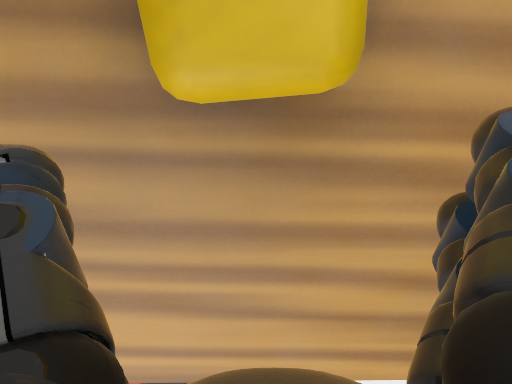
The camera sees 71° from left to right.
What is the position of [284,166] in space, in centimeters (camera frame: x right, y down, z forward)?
(1.7, -1.5, 21.2)

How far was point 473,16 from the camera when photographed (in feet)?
0.57

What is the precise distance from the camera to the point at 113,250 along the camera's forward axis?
24.0 centimetres

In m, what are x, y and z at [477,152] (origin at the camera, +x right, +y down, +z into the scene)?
(0.062, -0.011, 0.101)

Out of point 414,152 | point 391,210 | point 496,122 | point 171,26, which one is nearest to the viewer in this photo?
point 496,122

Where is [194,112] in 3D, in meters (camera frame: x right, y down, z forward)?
(-0.033, -0.043, 0.194)

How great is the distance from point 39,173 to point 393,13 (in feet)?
0.54

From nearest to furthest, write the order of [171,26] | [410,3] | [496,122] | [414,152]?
[496,122] < [171,26] < [410,3] < [414,152]

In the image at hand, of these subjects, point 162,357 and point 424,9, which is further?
point 162,357

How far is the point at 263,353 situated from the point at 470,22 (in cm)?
26.7

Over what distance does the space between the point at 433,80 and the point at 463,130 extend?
3.7cm

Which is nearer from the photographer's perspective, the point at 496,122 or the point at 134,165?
the point at 496,122

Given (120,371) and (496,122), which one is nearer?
(120,371)

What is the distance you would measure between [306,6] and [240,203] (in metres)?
0.12

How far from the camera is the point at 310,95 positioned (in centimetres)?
19.1

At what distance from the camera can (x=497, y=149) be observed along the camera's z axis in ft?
0.29

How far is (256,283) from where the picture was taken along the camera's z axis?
0.848ft

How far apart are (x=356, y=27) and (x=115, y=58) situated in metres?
0.12

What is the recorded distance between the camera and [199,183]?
0.22 metres

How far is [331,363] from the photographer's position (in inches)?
12.09

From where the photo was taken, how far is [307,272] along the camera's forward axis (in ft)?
0.83

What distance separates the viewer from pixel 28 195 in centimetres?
8.2

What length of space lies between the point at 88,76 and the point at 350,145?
0.475 feet
